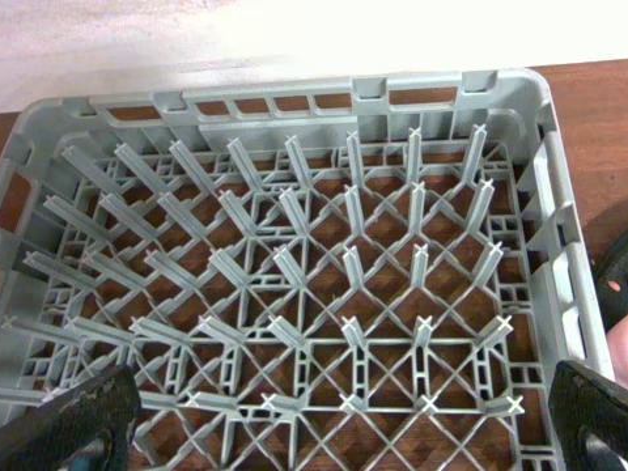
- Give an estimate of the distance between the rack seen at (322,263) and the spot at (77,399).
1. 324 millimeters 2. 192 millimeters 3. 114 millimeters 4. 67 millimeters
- 1. 324 millimeters
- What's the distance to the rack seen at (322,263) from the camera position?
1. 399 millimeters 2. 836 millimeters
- 1. 399 millimeters
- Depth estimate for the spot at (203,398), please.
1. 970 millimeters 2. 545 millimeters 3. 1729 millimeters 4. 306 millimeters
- 4. 306 millimeters
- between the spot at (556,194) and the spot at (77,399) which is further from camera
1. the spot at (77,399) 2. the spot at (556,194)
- 2. the spot at (556,194)
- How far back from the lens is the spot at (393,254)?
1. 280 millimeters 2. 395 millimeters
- 2. 395 millimeters
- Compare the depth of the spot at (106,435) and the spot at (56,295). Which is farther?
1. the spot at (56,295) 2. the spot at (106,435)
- 1. the spot at (56,295)
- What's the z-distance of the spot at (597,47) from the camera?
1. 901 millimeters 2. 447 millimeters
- 2. 447 millimeters
